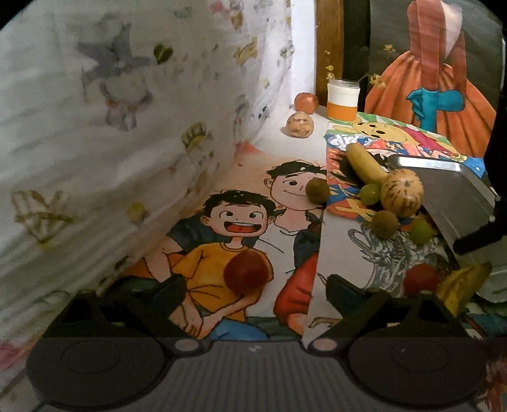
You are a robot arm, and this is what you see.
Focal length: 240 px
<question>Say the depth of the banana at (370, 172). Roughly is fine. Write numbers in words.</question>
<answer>two hundred sixty-four millimetres</answer>
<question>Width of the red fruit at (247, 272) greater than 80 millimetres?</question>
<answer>no</answer>
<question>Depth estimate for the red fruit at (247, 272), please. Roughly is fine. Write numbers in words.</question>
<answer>one hundred fifty-eight millimetres</answer>
